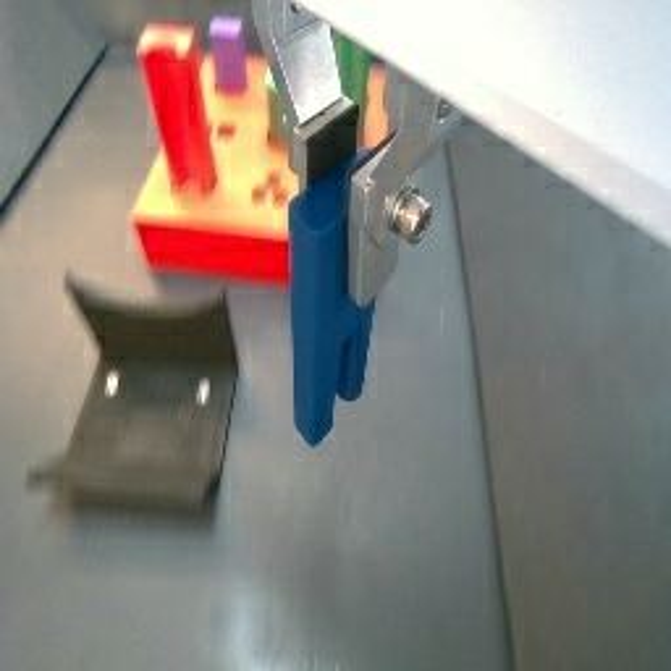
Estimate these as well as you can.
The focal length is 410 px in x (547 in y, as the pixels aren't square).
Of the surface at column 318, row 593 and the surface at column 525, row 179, the surface at column 318, row 593 is lower.
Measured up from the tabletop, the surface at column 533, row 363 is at 4.3 cm.
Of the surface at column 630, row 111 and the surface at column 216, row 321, the surface at column 216, row 321 is lower.
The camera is 29.9 cm above the tabletop.
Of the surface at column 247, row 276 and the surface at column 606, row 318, the surface at column 247, row 276 is lower.
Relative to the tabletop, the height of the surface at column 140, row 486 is 3.7 cm.
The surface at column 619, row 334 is 8.7 cm above the tabletop.
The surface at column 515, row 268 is 4.3 cm above the tabletop.
